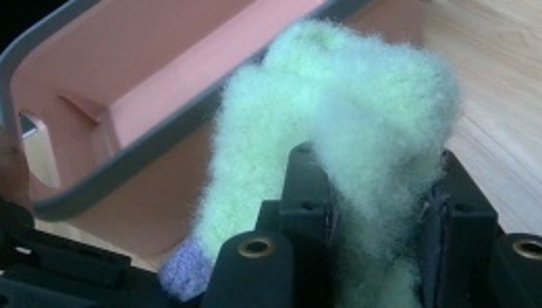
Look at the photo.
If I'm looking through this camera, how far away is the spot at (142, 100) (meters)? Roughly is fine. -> 0.40 meters
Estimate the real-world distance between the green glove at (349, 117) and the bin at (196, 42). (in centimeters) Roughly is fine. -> 35 centimeters
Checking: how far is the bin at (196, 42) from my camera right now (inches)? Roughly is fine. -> 16 inches
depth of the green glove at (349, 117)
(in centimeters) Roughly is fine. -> 8 centimeters
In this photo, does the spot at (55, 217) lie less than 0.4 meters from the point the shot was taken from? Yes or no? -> Yes
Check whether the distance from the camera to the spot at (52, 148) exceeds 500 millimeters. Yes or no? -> No
